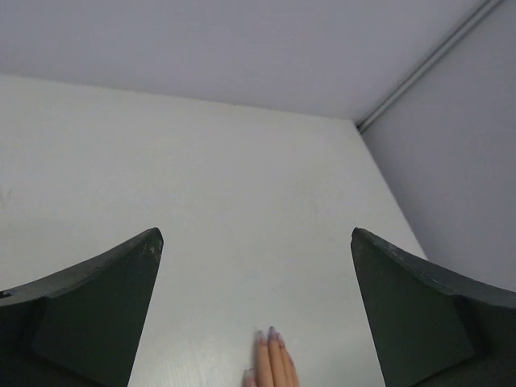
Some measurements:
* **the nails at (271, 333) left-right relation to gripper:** right
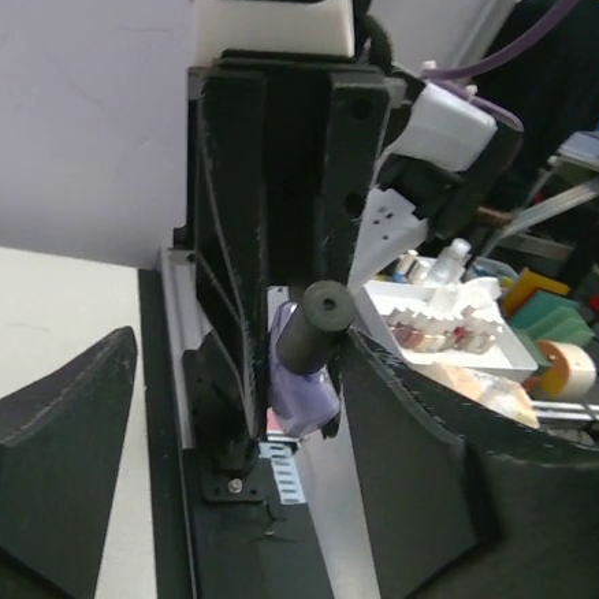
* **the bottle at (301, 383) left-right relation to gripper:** right
